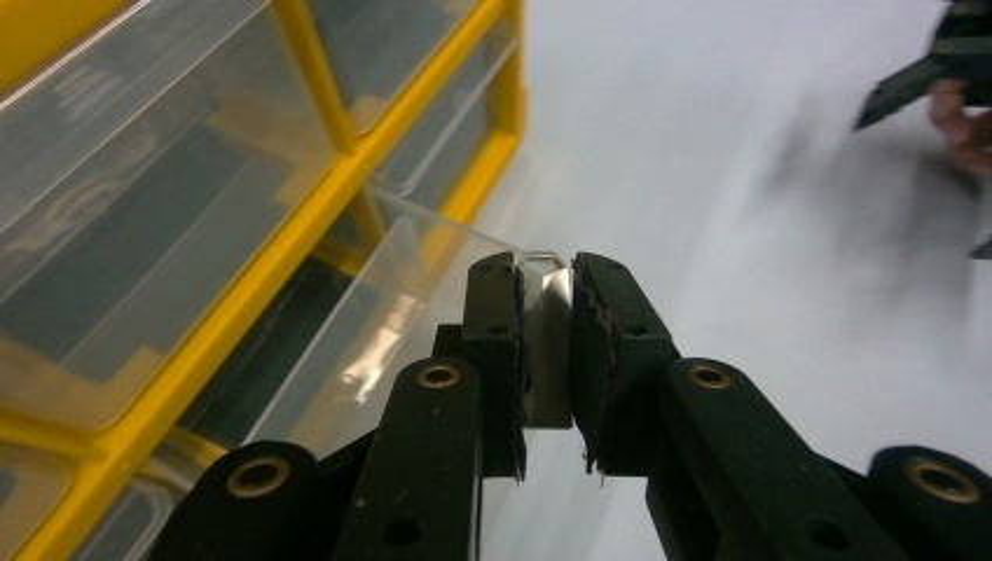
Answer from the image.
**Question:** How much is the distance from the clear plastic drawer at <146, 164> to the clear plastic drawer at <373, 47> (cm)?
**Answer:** 8.8 centimetres

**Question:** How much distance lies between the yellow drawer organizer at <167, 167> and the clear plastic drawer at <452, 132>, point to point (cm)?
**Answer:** 15.8 centimetres

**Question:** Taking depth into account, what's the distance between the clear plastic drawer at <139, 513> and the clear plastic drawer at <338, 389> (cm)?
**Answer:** 7.7 centimetres

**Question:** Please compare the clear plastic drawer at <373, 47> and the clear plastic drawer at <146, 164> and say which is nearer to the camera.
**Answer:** The clear plastic drawer at <146, 164>

